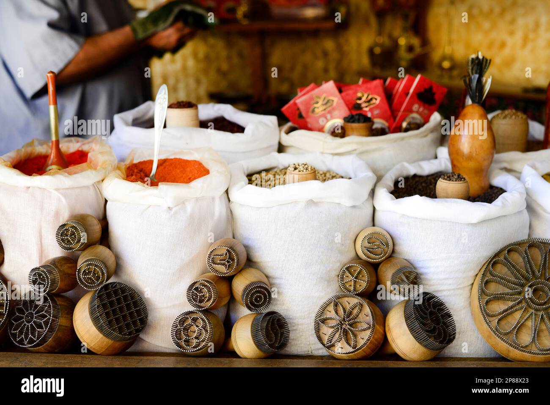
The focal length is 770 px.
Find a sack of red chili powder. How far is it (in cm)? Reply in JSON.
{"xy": [165, 230], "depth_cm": 118.3}
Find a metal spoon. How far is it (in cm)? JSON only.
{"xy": [159, 124], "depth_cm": 123.6}
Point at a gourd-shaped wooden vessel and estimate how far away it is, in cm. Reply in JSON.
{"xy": [474, 130], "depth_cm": 132.7}
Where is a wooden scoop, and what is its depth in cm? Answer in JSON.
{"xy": [54, 128], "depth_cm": 128.9}
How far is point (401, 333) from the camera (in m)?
1.149
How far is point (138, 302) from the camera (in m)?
1.191
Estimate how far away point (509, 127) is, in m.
1.512
